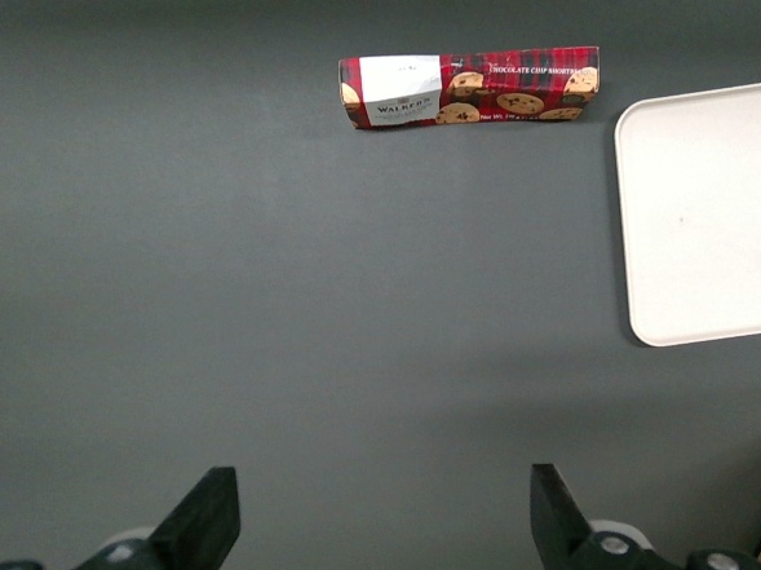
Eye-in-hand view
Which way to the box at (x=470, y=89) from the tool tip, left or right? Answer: Right
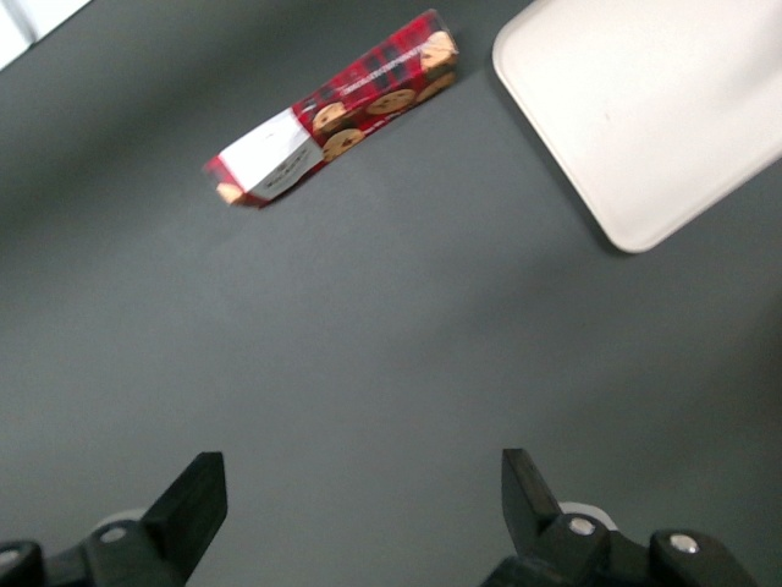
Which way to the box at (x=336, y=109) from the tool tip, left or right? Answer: Left
